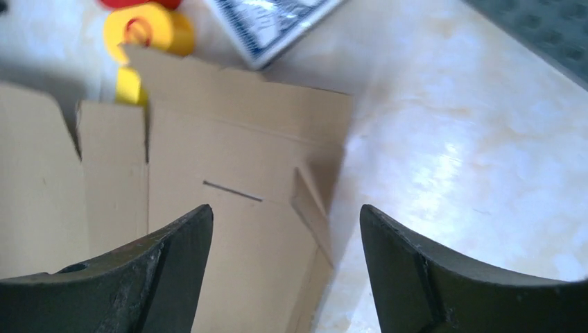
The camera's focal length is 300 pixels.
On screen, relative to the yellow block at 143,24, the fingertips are lower.
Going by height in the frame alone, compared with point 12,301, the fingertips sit higher.
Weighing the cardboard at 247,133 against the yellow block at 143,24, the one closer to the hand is the cardboard.
